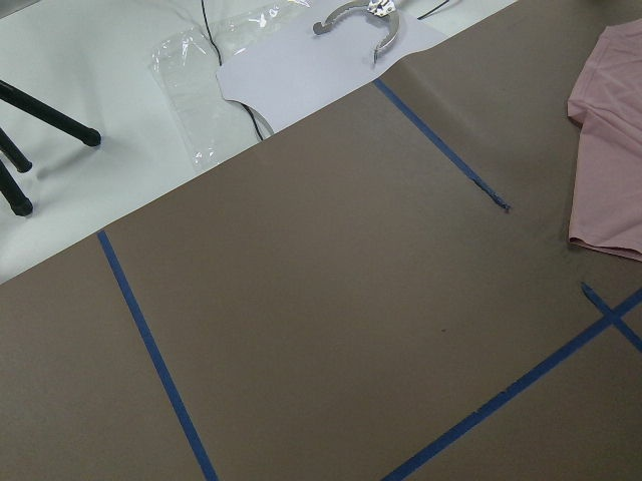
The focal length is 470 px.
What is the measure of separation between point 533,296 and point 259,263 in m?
0.289

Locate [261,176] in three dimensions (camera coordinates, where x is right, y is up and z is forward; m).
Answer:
(-0.073, 0.081, 0.570)

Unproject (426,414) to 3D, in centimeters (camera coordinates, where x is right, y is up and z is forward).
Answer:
(9.8, -15.9, 43.2)

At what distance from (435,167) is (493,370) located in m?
0.239

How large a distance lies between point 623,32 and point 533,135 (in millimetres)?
225

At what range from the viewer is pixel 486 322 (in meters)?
0.465

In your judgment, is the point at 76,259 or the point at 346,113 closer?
the point at 76,259

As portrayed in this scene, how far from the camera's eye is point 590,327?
0.453 metres

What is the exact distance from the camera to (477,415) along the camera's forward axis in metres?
0.427

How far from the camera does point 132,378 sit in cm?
47.2

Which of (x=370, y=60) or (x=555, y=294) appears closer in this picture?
(x=555, y=294)

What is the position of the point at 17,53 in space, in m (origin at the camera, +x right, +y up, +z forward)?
(-0.578, 0.361, 0.881)

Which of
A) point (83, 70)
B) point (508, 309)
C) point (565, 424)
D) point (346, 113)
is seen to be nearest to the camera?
point (565, 424)

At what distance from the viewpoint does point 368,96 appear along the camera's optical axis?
2.011ft

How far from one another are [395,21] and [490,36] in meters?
0.210

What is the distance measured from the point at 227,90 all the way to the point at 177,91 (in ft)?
0.292

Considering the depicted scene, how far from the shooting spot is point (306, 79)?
0.776m

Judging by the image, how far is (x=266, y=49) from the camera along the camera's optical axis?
81.8 centimetres

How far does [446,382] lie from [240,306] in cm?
22.2

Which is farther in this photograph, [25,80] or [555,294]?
[25,80]

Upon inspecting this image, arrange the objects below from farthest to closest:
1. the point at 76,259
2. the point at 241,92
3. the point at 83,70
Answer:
the point at 83,70 > the point at 241,92 > the point at 76,259

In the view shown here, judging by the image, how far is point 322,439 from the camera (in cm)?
43.1

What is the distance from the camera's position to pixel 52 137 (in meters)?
0.776
